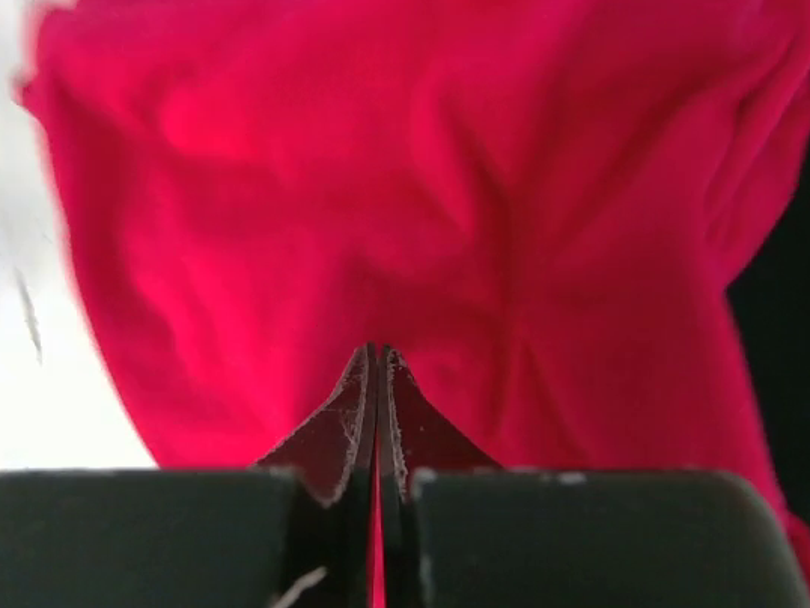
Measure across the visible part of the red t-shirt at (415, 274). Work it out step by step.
Real size ≈ 17.6 cm
Edges: (70, 270), (733, 278)
Size in pixels = √((733 − 70)² + (278 − 270)²) = 663 px
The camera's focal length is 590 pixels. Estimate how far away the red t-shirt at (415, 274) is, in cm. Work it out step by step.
Depth = focal length × real size / size in pixels = 590 × 17.6 / 663 = 15.7 cm
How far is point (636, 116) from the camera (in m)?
0.129
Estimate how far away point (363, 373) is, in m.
0.125
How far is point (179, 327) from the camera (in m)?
0.168
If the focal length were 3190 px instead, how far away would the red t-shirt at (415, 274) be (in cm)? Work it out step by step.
Depth = focal length × real size / size in pixels = 3190 × 17.6 / 663 = 84.7 cm
